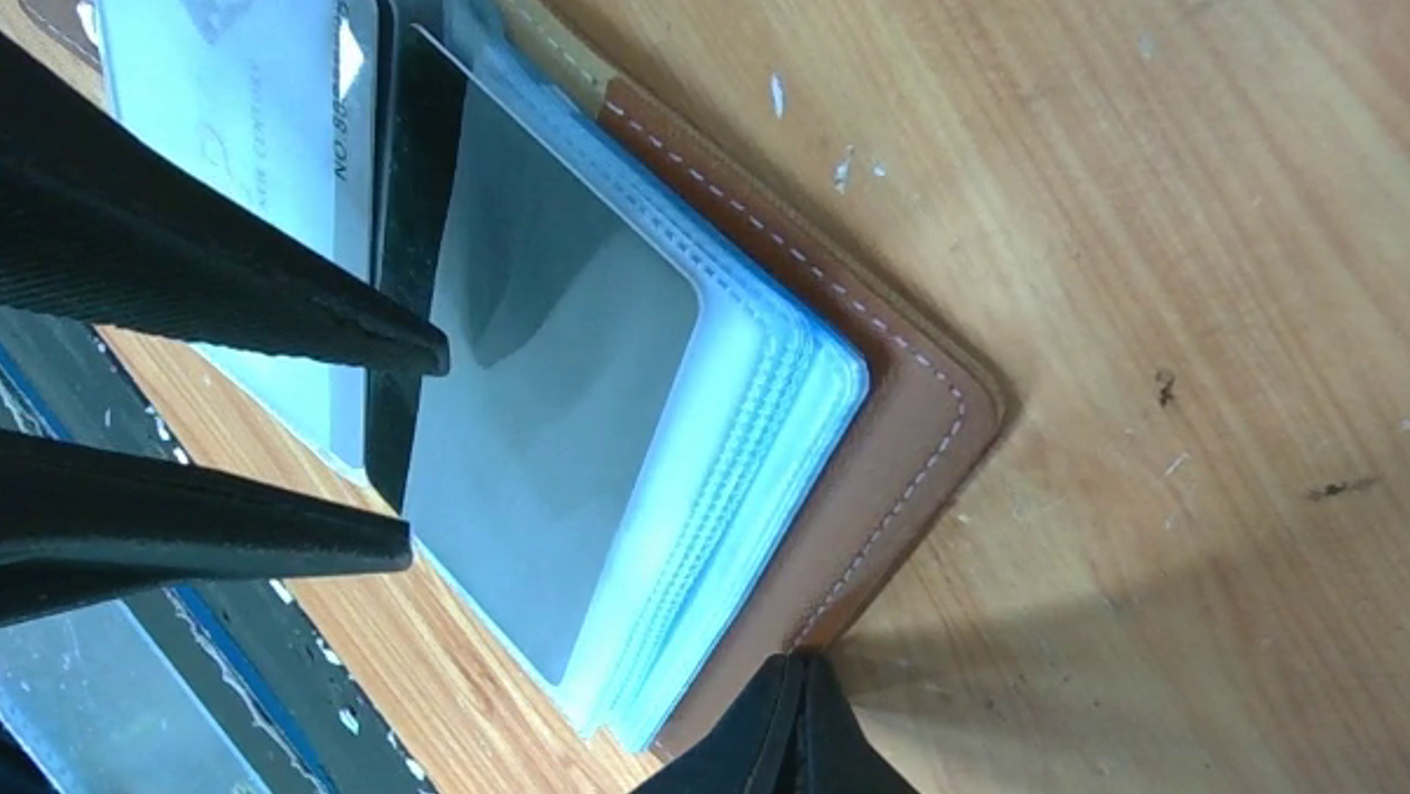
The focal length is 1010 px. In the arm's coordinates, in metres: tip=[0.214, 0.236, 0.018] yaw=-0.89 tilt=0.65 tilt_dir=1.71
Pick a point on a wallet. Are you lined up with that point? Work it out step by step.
Wallet: at (912, 446)
Spot straight below the gripper: (809, 668)
Error right in the image ≈ 0.019 m
Error up in the image ≈ 0.044 m
Image right, in the arm's axes = (cos(yaw), sin(yaw)) = (cos(-0.89), sin(-0.89)) = (0.629, -0.777)
Image up, in the arm's axes = (-sin(yaw), cos(yaw)) = (0.777, 0.629)
Move = error right × image right + error up × image up = 0.019 × (0.629, -0.777) + 0.044 × (0.777, 0.629) = (0.046, 0.013) m
Target = tip + move = (0.214, 0.236) + (0.046, 0.013) = (0.260, 0.249) m
Distance to move = √(0.046² + 0.013²) = 0.048 m
Lined up (within 0.02 m)? 0.048 ≥ 0.02, so no
